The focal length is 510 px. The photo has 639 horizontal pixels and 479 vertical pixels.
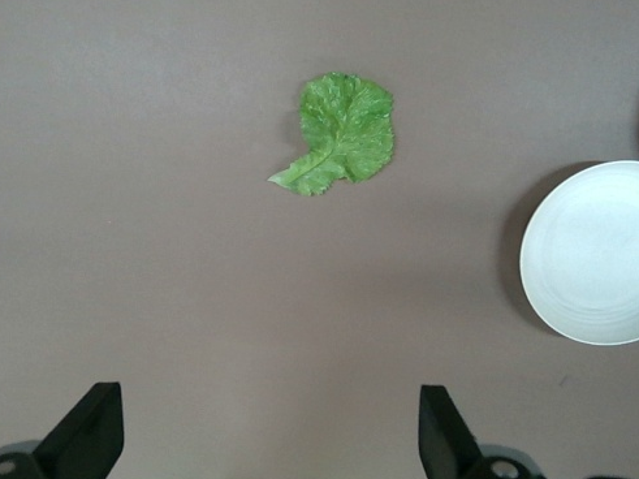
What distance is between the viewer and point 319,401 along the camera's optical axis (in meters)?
0.68

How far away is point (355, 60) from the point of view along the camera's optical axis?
0.58m

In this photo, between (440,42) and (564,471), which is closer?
(440,42)

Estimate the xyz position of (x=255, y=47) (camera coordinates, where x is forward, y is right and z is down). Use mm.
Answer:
(580, -75, -225)

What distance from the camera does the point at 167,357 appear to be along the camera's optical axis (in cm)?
66.5

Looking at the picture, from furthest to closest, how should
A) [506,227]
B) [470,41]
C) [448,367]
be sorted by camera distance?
[448,367] > [506,227] > [470,41]

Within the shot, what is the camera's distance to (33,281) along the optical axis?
642 mm

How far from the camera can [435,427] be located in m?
0.13

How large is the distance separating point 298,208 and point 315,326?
0.15 m

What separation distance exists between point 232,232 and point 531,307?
0.39 m

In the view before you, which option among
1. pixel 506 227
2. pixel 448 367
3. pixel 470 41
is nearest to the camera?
pixel 470 41

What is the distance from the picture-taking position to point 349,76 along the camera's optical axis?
0.58 metres

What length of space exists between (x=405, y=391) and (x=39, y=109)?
1.913ft

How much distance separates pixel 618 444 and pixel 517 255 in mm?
301

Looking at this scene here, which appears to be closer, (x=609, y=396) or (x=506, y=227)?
(x=506, y=227)

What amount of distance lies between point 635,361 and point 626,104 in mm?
326

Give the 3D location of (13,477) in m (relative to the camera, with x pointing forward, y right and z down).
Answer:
(0.102, -0.063, 0.049)

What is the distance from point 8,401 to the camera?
2.229 ft

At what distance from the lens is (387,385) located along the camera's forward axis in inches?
26.49

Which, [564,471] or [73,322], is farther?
[564,471]

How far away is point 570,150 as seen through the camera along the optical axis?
0.61 m

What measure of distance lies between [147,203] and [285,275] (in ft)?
0.64

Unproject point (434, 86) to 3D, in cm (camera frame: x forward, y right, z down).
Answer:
(59.1, 13.4, -18.0)
